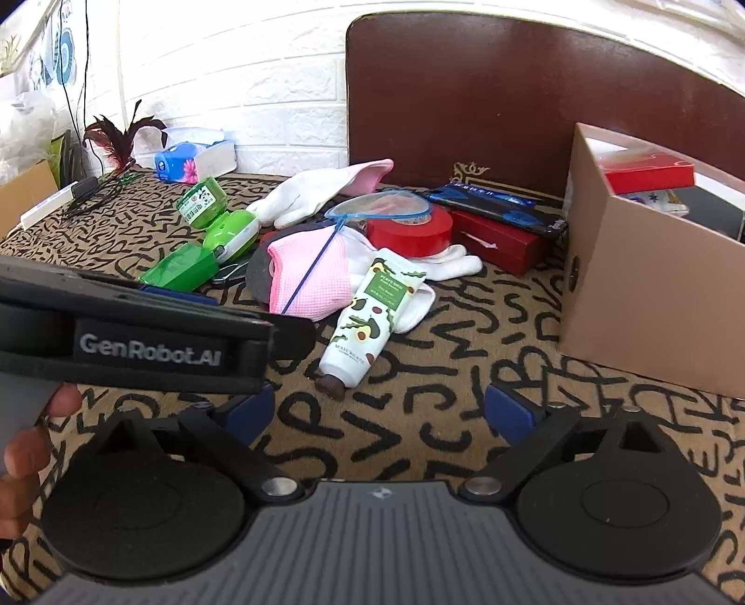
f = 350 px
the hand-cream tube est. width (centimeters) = 3.3
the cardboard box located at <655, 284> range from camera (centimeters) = 15.5
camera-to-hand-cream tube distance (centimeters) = 21.1
